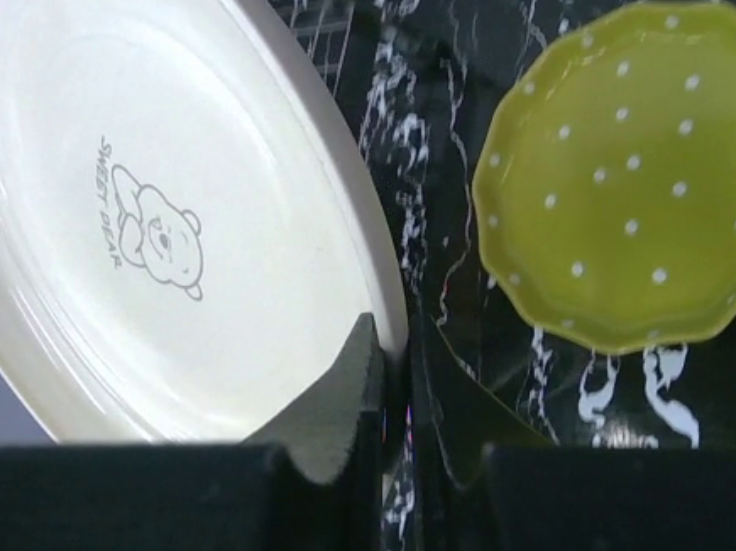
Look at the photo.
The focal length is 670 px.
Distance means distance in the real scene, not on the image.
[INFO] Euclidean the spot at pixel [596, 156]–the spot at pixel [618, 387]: 13.3 centimetres.
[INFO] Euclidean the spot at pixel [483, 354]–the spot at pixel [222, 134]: 29.8 centimetres.
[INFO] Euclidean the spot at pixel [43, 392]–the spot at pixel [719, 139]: 32.5 centimetres.
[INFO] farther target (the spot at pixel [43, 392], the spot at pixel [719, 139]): The spot at pixel [719, 139].
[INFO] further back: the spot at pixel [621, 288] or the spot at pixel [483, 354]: The spot at pixel [483, 354].
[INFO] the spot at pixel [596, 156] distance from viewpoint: 37.7 centimetres.
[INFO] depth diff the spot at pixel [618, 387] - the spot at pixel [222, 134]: 20.0 centimetres.
